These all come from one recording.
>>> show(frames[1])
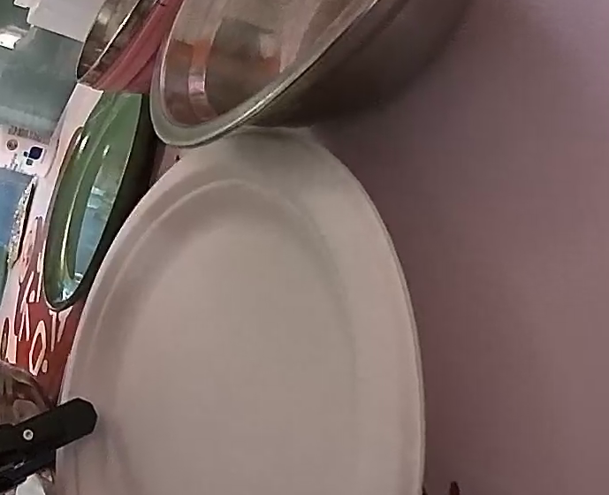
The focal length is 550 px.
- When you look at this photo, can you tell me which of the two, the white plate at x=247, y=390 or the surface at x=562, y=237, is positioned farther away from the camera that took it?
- The white plate at x=247, y=390.
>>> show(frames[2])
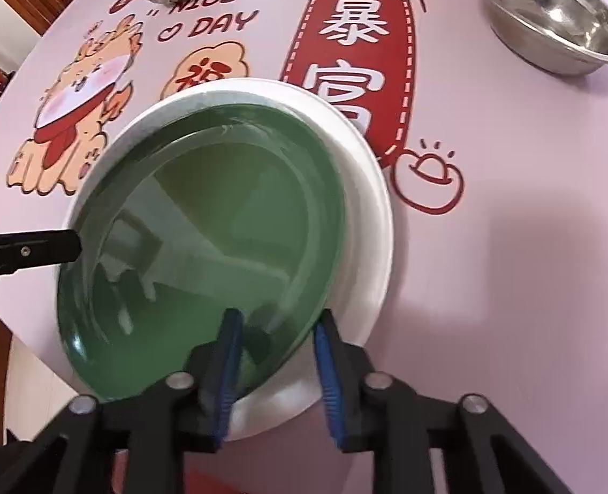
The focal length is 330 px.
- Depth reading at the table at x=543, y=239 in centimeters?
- 14.7cm.
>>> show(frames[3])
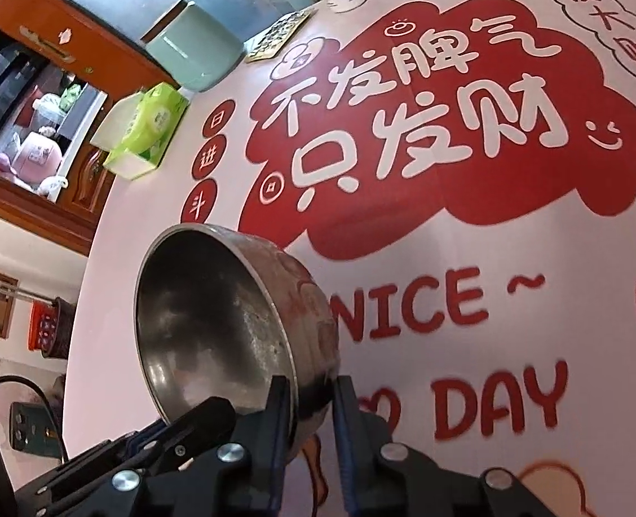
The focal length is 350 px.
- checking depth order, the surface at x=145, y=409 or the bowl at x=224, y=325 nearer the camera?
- The bowl at x=224, y=325.
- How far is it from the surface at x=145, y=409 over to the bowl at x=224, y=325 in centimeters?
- 18.6cm.
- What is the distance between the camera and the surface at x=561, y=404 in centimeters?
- 12.0cm.
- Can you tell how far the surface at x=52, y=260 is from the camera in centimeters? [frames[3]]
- 112.0cm.
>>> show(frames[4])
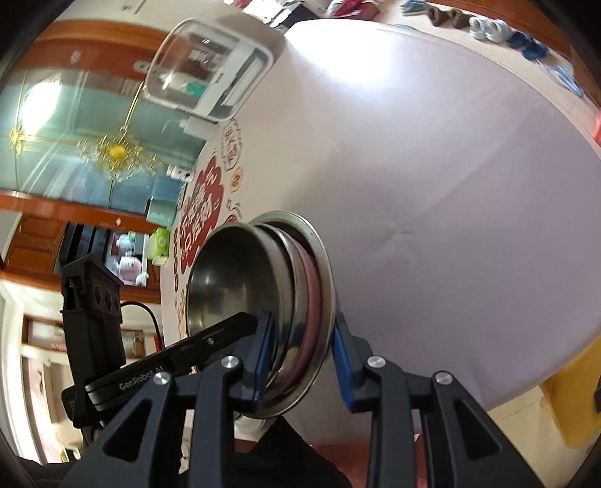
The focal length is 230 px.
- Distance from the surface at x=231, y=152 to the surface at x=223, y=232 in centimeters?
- 41.0cm.
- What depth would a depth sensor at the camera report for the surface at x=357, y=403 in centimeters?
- 6.8cm.
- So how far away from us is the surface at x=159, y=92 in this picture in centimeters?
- 39.1cm.
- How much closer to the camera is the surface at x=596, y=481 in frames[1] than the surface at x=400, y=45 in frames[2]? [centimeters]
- 11.0cm.
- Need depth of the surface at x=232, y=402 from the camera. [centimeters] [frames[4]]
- 6.7cm.
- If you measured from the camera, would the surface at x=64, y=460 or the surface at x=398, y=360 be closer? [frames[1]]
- The surface at x=398, y=360.
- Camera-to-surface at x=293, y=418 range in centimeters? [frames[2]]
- 15.2cm.
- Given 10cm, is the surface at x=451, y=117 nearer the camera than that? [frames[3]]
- No.
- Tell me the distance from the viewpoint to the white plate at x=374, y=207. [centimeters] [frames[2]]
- 15.4cm.
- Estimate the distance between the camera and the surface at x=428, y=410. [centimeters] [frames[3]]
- 15.3cm.
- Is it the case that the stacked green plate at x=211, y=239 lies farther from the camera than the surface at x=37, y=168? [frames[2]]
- No.
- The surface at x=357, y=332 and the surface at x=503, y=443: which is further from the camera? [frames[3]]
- The surface at x=357, y=332.
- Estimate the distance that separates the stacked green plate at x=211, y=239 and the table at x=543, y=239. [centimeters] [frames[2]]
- 18.0cm.
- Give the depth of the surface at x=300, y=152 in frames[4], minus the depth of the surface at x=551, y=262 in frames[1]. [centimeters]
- 17.9cm.
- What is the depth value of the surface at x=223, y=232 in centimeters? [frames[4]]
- 16.4cm.
